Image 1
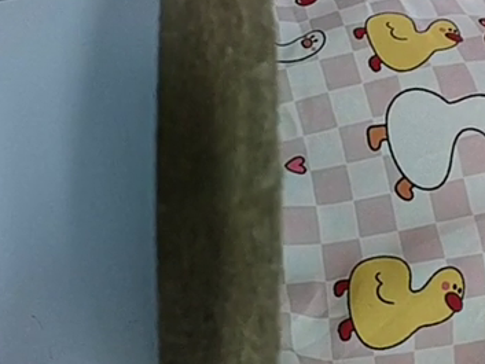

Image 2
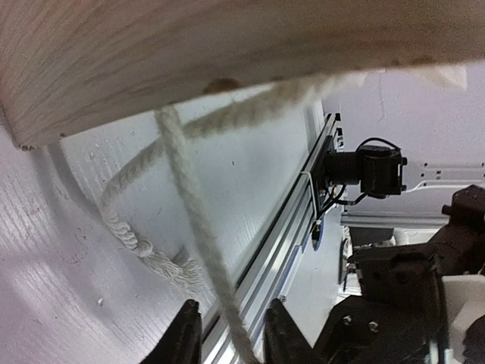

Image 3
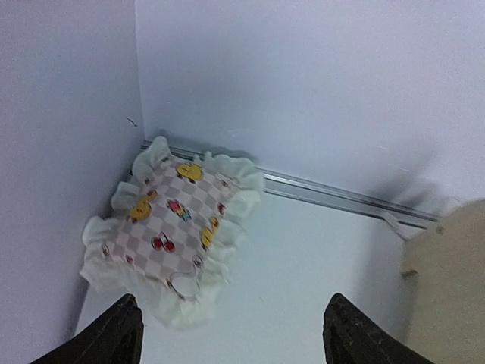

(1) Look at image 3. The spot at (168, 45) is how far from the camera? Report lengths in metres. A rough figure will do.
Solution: It's about 0.30 m away.
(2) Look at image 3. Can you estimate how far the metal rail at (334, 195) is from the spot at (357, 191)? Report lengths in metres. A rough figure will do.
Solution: I get 0.06 m.
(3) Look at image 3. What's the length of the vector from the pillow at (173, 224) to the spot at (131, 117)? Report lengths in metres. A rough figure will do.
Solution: Around 0.19 m.
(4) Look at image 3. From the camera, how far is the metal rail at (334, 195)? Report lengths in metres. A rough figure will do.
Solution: 0.46 m, roughly.
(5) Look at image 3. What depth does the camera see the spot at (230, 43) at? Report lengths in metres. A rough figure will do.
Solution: Approximately 0.29 m.
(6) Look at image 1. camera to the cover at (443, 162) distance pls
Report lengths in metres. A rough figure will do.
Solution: Approximately 0.18 m.
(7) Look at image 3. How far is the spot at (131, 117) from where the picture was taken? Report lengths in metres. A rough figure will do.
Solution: It's roughly 0.38 m from the lens.
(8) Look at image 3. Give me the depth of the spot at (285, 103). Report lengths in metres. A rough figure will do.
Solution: Looks like 0.35 m.
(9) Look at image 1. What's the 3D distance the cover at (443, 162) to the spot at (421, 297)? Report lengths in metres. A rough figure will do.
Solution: roughly 0.06 m
